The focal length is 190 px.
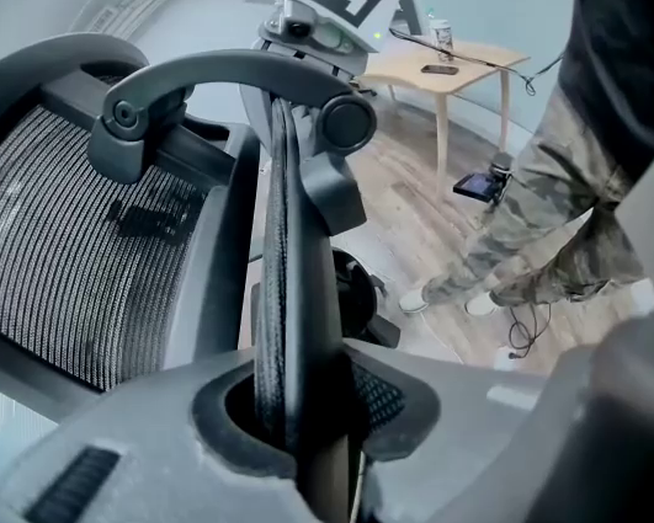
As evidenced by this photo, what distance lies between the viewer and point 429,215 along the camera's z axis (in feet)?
3.43

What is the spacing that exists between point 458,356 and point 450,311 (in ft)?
0.71

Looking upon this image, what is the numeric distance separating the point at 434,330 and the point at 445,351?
113 mm

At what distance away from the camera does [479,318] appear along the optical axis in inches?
29.94

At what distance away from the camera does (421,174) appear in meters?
1.16

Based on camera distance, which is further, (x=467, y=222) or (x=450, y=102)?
(x=450, y=102)

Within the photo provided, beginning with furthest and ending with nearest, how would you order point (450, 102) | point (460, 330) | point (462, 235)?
point (450, 102)
point (462, 235)
point (460, 330)

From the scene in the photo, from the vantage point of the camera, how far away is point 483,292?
77.1 cm

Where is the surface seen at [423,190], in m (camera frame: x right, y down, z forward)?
(0.640, -0.464, 1.118)

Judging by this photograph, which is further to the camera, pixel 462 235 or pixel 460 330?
pixel 462 235

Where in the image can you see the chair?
(283, 246)

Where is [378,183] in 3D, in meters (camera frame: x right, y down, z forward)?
(0.380, -0.556, 1.264)

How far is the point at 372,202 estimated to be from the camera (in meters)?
1.23

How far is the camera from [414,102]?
1450 mm

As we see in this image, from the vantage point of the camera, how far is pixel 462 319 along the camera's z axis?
0.79m

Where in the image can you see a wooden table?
(457, 63)

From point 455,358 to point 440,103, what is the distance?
3.630 ft

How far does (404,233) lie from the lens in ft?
3.50

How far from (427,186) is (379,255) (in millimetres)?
589
